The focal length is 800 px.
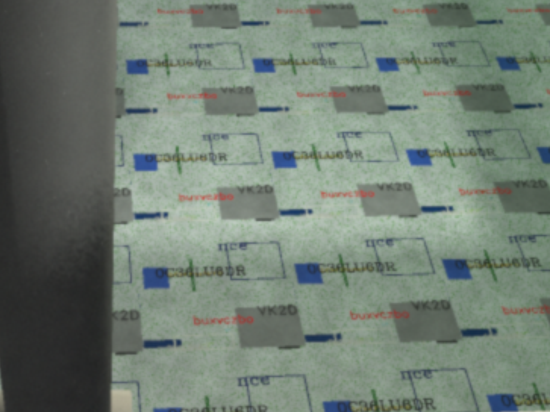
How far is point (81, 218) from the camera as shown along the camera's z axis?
1.089 ft

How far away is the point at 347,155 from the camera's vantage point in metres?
1.977

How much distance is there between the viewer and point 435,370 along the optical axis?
1.632 metres

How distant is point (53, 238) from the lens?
331mm

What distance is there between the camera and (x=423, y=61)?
224.4 centimetres

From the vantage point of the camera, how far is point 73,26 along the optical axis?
0.280 meters

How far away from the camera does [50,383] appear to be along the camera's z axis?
388 mm
